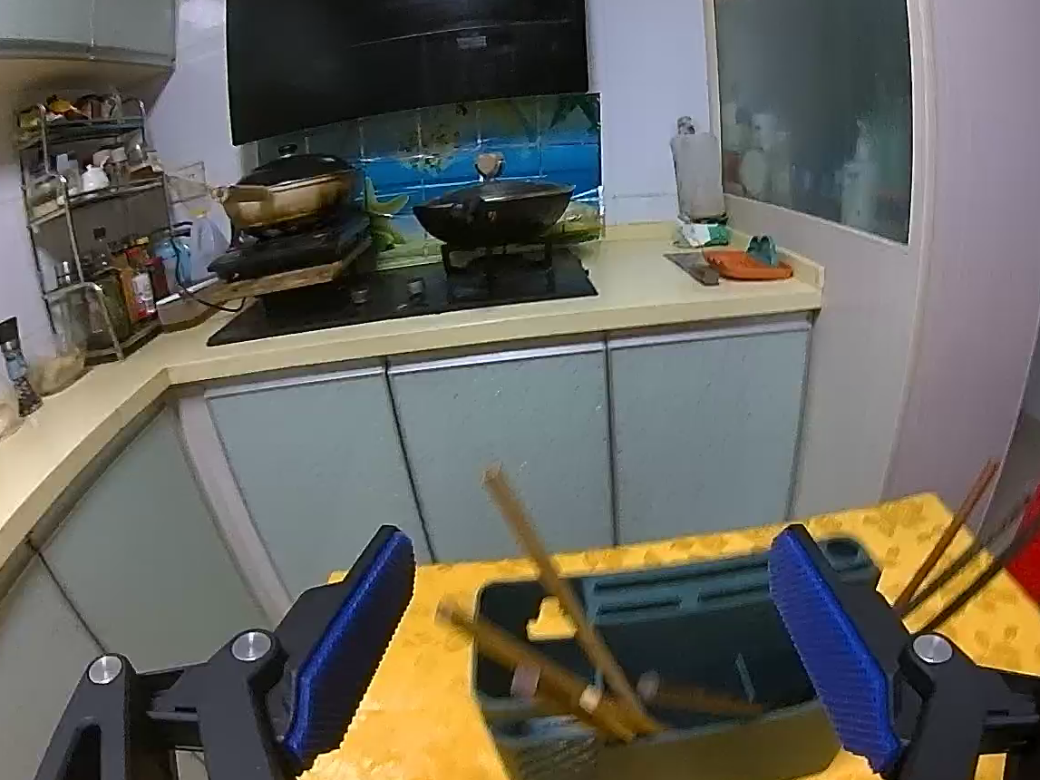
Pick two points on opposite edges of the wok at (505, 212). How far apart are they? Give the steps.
Physical span ≈ 28.0 cm
Edge pixels: (418, 218), (565, 209)
Span in pixels = √((565 − 418)² + (218 − 209)²) = 147 px
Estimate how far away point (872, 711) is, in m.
0.064
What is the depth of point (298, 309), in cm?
98.6
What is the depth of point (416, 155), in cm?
123.5
